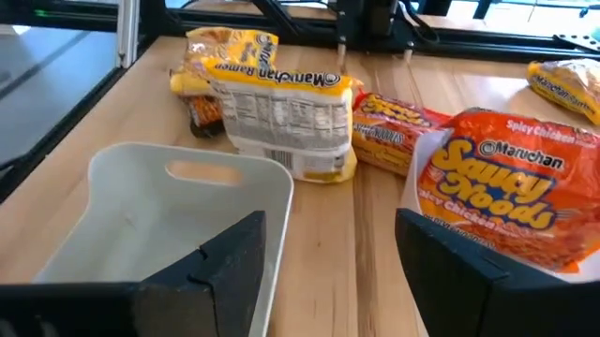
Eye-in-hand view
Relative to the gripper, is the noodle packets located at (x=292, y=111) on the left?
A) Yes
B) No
A) Yes

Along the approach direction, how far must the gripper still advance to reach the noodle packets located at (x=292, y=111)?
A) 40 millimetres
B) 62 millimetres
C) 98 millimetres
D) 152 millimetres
D) 152 millimetres

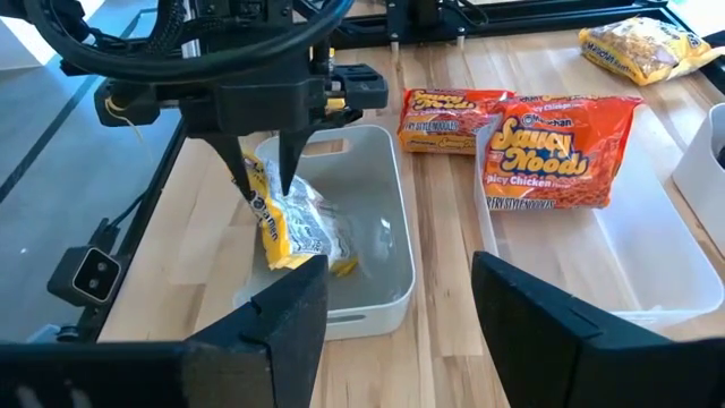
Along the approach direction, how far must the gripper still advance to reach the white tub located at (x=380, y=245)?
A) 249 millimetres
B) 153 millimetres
A) 249 millimetres

